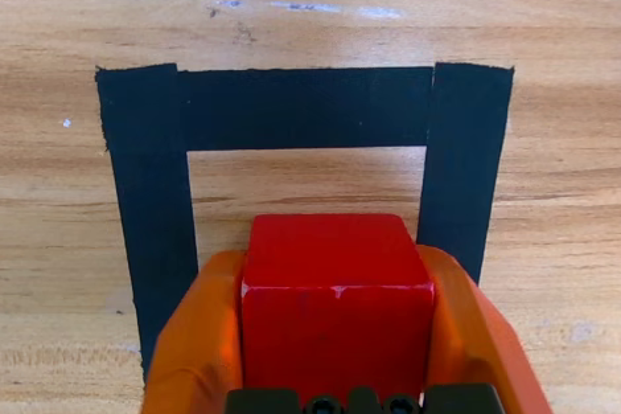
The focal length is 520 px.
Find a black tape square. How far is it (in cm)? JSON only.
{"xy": [303, 109], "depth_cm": 13.0}
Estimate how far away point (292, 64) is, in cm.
12.6
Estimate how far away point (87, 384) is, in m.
0.166
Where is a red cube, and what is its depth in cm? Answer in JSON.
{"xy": [334, 300], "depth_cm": 11.0}
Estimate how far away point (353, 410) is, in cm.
7.1
